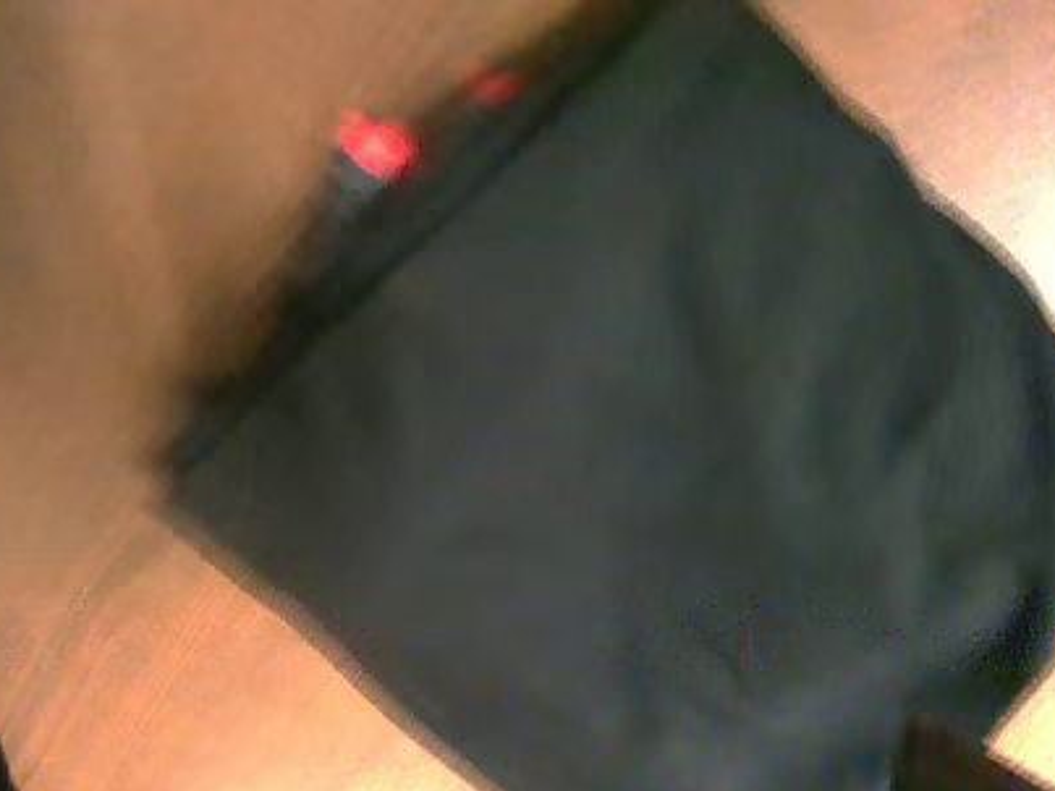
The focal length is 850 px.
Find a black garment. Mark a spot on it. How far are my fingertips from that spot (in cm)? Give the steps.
Where the fingertips would meet: pixel (414, 780), depth ≈ 9.5 cm
Black garment: pixel (671, 457), depth ≈ 24.6 cm
Forward = object depth - fingertip depth = 24.6 - 9.5 = 15.1 cm
Right of the fingertips ≈ 7.4 cm
Down from the fingertips ≈ -3.8 cm
Straight-line distance = sqrt(forward^2 + right^2 + down^2) = sqrt(15.1^2 + 7.4^2 + (-3.8)^2) = 17.2 cm
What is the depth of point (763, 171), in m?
0.218
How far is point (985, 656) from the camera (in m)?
0.240
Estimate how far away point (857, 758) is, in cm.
25.8
